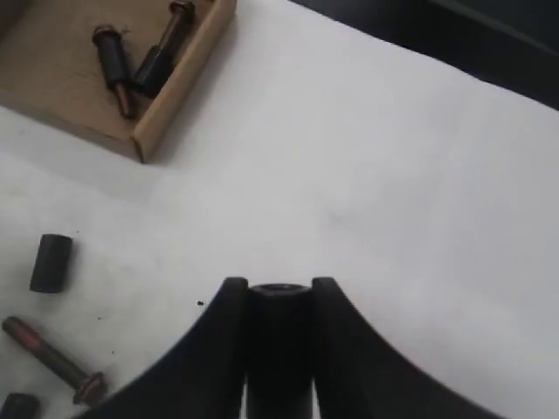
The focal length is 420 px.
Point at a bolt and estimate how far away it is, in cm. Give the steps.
Location: (107, 39)
Edge pixels: (102, 25), (131, 119)
Size in the image = √((131 - 102)² + (119 - 25)²) = 98 px
Actual size ≈ 7.0 cm
Depth = focal length × actual size / size in the image = 420 × 7.0 / 98 = 30.0 cm
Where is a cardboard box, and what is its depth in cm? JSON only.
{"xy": [51, 78], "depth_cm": 31.2}
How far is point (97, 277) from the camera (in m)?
0.27
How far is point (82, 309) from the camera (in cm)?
26.6
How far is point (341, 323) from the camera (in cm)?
8.9
